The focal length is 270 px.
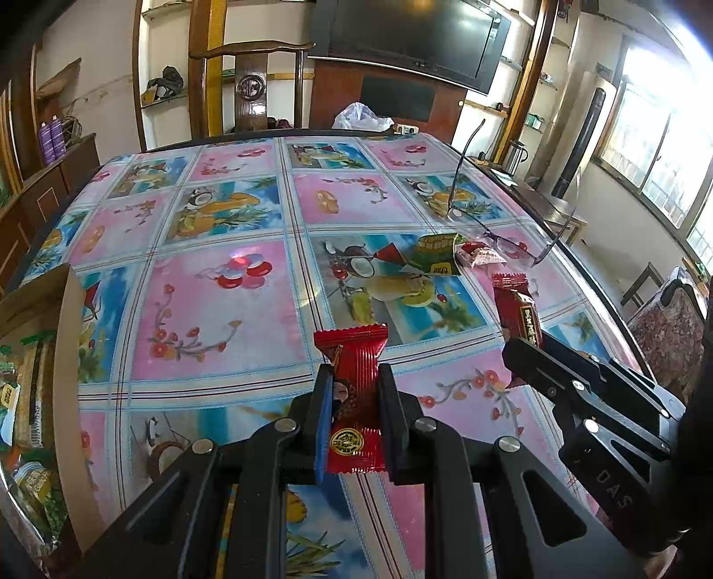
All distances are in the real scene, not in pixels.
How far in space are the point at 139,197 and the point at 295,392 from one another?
350 mm

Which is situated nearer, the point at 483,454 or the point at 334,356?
the point at 483,454

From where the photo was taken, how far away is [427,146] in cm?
46.6

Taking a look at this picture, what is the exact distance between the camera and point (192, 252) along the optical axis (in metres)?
0.218

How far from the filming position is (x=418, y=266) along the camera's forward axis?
0.749 feet

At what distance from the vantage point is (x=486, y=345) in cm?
20.0

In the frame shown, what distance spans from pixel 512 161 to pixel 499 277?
2312mm

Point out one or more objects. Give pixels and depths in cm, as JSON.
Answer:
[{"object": "red candy", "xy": [354, 401], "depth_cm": 10.8}, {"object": "counter", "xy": [250, 321], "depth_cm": 18.3}]

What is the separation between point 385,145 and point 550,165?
268.6 centimetres

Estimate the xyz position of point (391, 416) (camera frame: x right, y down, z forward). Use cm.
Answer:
(1.2, 3.8, 8.4)

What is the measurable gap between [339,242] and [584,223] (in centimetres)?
189.8

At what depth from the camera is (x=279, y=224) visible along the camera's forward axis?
260 mm

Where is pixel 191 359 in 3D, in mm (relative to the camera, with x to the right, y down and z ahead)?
(-109, 40, 156)

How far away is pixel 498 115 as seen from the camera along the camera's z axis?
1.620 meters

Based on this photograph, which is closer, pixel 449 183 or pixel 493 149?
pixel 449 183

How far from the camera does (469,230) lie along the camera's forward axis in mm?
305

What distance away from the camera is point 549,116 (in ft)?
5.334

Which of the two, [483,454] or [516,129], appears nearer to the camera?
[483,454]
